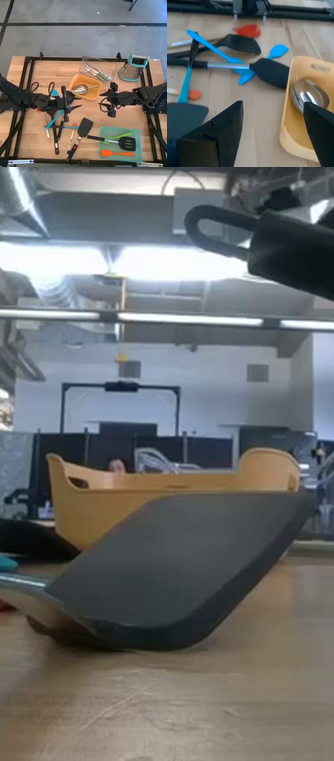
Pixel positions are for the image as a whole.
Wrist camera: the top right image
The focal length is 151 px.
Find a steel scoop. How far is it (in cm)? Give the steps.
Pixel: (310, 98)
Edges: (291, 97), (324, 91)
Size in the image = sqrt((324 - 291)^2 + (97 - 91)^2) = 34 px
True size ≈ 7.0 cm
Depth = focal length * true size / size in the image = 151 * 7.0 / 34 = 31.1 cm
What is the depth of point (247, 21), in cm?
54.3
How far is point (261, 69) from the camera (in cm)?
36.4
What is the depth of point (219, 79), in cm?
36.9
